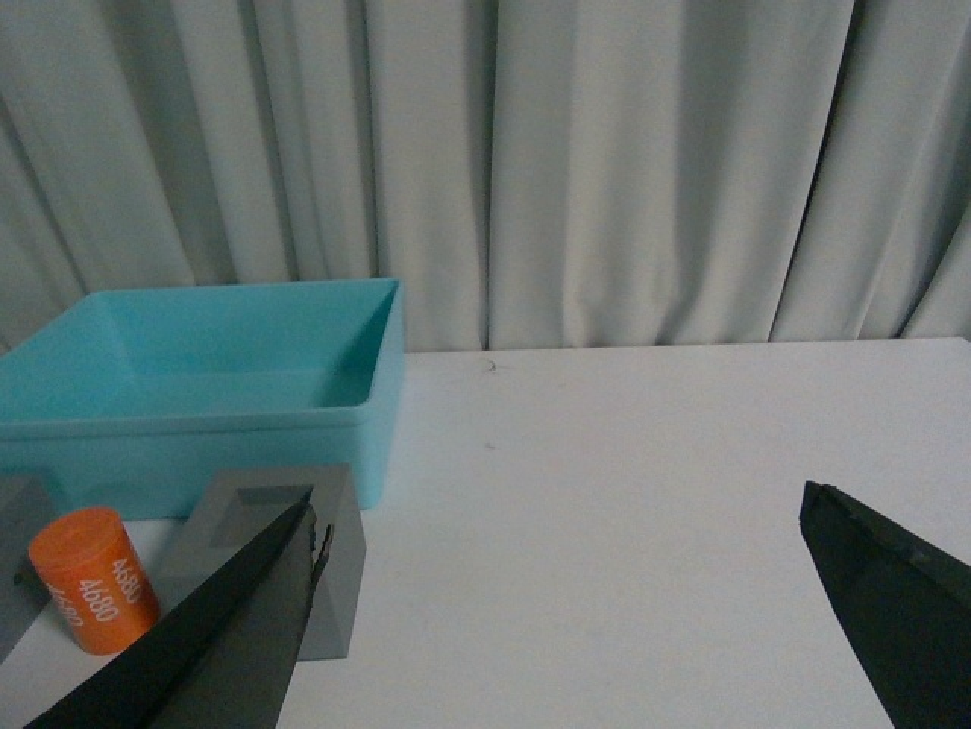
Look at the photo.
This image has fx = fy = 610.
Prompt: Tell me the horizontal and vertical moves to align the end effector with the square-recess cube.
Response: 3.7 inches to the left and 7.9 inches down

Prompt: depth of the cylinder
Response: 13.3 inches

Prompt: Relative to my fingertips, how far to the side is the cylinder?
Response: 9.1 inches to the left

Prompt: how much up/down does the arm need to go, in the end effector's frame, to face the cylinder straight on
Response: 8.0 inches down

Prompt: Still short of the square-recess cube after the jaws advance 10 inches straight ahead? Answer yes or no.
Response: no

